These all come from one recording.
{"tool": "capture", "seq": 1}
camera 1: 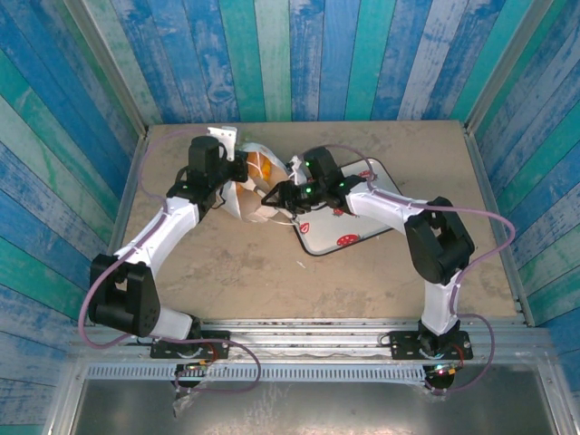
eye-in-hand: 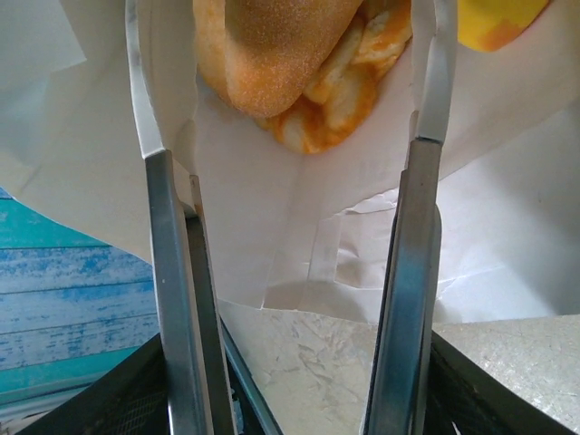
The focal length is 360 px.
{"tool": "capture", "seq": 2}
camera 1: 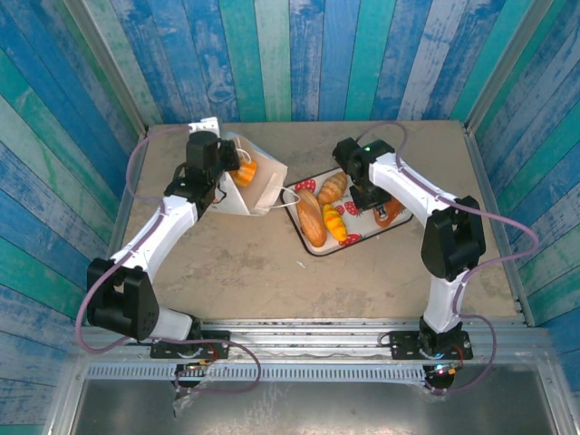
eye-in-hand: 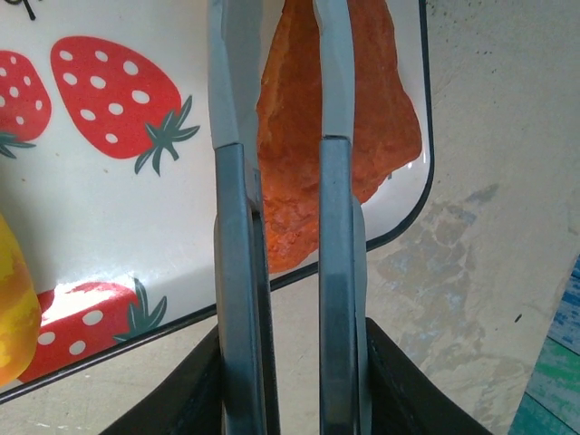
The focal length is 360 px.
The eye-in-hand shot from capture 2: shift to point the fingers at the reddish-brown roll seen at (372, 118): 31 mm to the right, 41 mm up
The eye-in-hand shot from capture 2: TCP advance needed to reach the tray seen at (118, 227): 82 mm
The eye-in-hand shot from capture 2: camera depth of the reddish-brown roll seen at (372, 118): 144 mm
